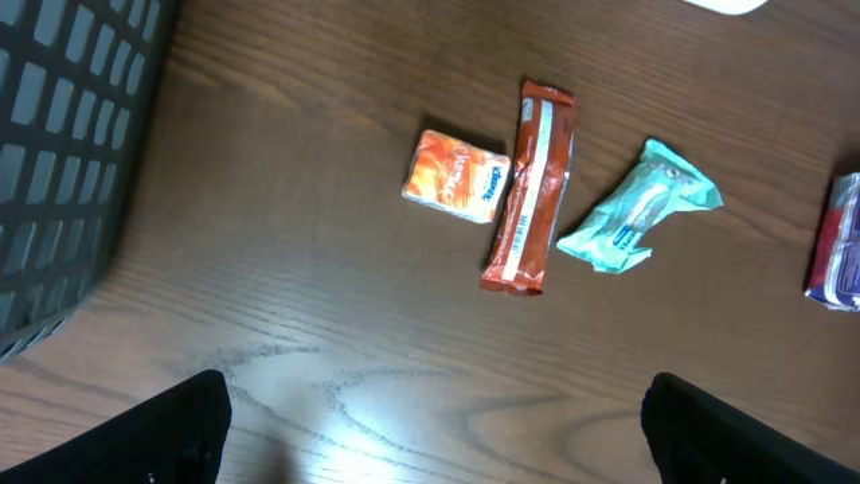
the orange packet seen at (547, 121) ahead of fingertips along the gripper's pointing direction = 28.2 centimeters
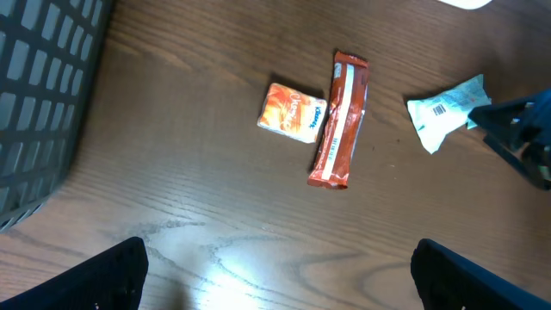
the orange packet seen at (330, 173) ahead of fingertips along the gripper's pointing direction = 23.3 centimeters
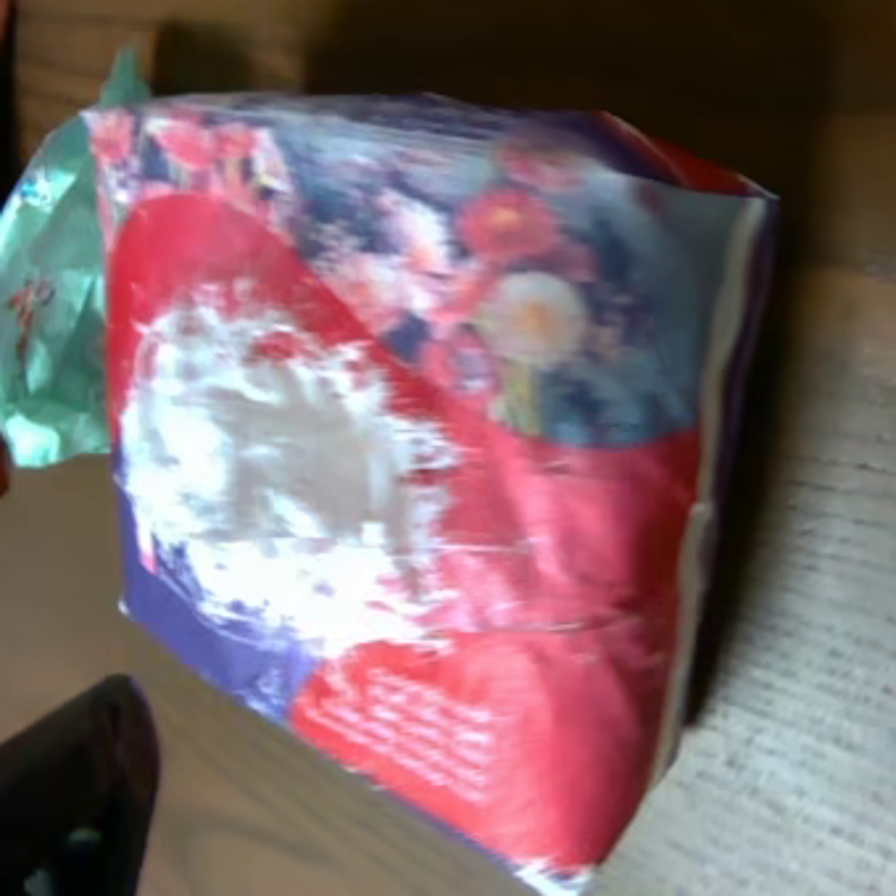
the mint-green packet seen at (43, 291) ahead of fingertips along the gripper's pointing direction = 13.7 centimeters
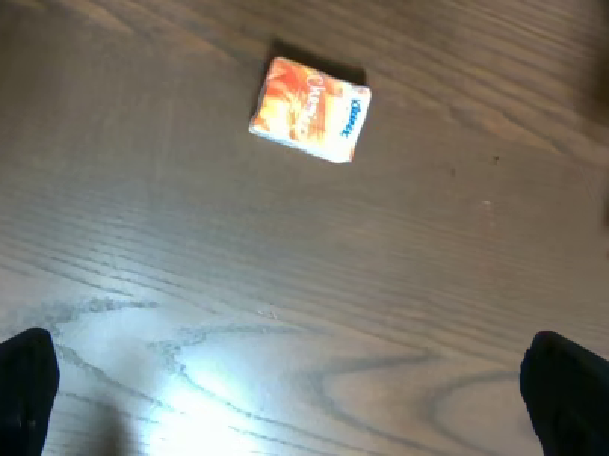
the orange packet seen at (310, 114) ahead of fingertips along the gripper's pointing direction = 25.0 centimeters
